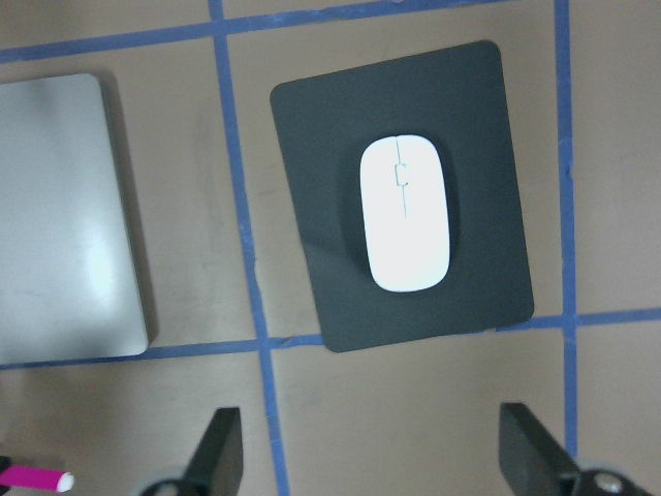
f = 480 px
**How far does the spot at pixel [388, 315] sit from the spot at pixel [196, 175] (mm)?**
I get 182 millimeters.

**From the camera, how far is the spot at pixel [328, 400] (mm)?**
Approximately 391 millimeters.

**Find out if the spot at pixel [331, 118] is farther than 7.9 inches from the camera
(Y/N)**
Y.

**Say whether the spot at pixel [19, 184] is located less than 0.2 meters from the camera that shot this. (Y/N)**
N.

